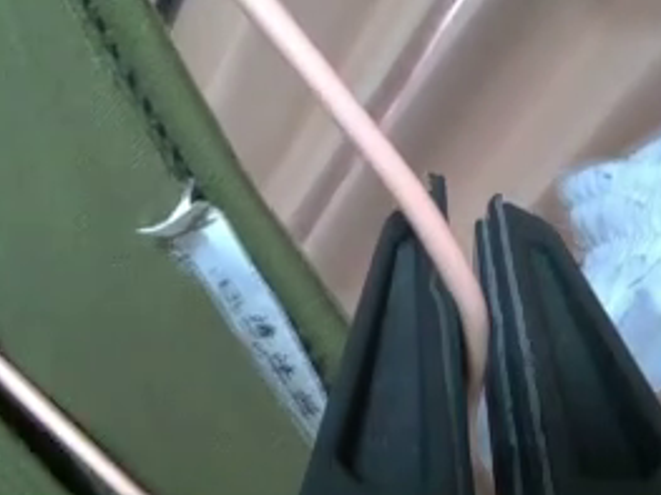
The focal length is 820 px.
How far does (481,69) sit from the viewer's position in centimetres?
70.5

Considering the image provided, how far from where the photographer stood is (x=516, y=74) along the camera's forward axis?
0.683 meters

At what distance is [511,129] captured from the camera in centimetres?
71.2

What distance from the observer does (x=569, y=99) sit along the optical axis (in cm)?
66.5

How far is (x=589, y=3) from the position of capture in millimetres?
615
